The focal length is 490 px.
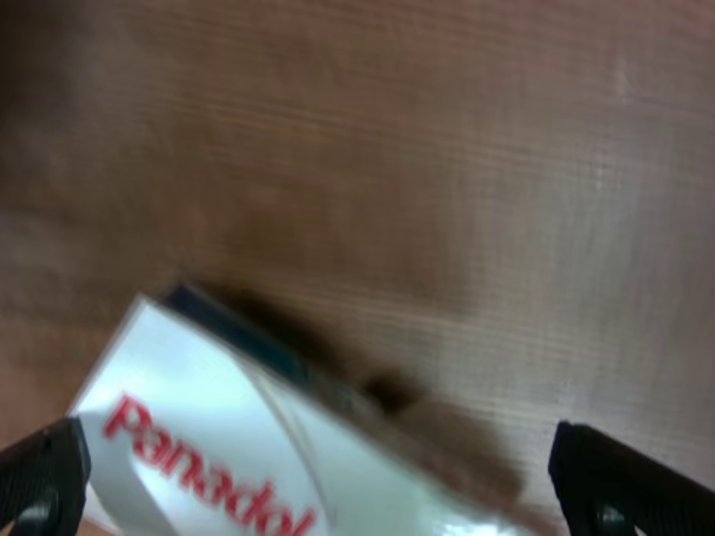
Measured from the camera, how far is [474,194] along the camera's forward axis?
11.3 centimetres

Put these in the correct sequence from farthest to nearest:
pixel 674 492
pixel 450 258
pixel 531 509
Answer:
pixel 531 509 > pixel 450 258 > pixel 674 492

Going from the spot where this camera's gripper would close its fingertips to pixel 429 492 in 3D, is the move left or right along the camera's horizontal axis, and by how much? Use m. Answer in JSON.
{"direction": "right", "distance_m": 0.020}

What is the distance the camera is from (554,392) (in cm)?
13.2

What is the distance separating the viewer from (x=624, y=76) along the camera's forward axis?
110 millimetres

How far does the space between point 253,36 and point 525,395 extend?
0.11 meters

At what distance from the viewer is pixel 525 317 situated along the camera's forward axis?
4.88 inches

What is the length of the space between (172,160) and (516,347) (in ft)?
0.31

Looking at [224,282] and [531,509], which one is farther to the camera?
[531,509]

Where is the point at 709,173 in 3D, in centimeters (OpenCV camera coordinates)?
(8.4, -2.3, 11.9)

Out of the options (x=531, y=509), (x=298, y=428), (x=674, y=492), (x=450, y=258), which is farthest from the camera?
(x=531, y=509)

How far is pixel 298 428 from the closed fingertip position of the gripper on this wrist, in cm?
0.7

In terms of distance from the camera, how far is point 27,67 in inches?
3.69

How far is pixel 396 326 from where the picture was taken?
0.395 ft

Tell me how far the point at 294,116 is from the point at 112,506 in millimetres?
91

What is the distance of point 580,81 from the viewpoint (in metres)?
0.11

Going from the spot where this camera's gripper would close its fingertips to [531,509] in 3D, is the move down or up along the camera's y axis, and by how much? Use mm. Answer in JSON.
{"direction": "down", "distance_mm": 36}

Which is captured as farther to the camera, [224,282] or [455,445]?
[455,445]

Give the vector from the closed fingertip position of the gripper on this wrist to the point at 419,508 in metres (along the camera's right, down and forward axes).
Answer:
(0.018, 0.017, 0.009)

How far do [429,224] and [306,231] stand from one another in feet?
0.10

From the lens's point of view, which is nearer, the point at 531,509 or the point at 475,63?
the point at 475,63

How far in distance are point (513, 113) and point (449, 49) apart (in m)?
0.02

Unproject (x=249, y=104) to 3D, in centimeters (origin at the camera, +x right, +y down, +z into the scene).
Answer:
(-2.3, -3.5, 10.1)

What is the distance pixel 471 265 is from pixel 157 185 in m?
0.07

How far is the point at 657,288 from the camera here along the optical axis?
0.414 ft

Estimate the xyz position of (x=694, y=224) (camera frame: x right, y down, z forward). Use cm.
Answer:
(8.3, -1.1, 12.2)

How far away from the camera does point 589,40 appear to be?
0.11m
